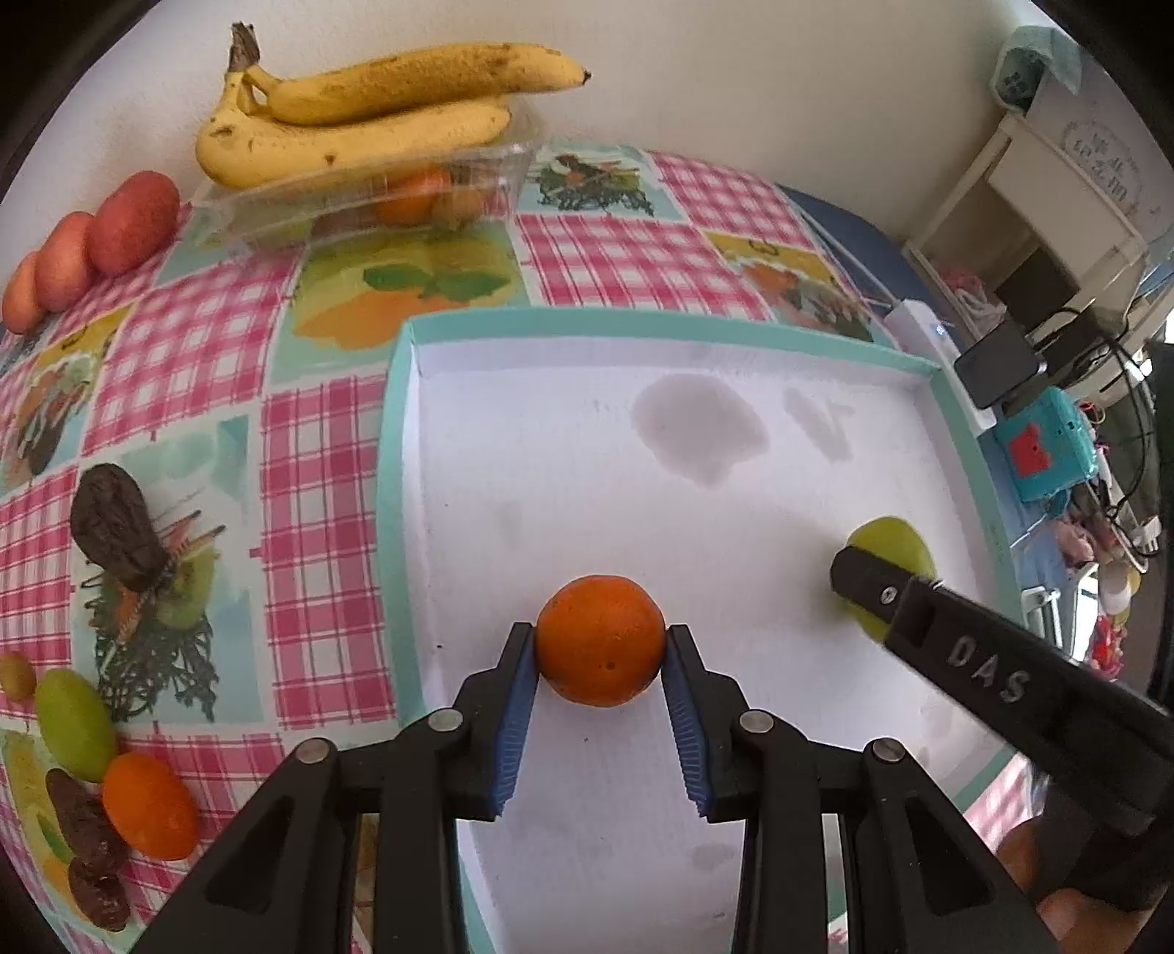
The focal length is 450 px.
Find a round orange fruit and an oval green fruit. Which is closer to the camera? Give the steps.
Round orange fruit: pixel (602, 640), depth: about 10.5 cm
Oval green fruit: pixel (898, 540), depth: about 14.0 cm
Compare the depths: 10.5 < 14.0
Closer: round orange fruit
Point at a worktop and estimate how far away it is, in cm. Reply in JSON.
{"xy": [321, 471], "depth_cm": 13.8}
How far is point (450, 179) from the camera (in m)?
0.160
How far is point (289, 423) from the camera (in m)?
0.138
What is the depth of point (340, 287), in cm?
16.4
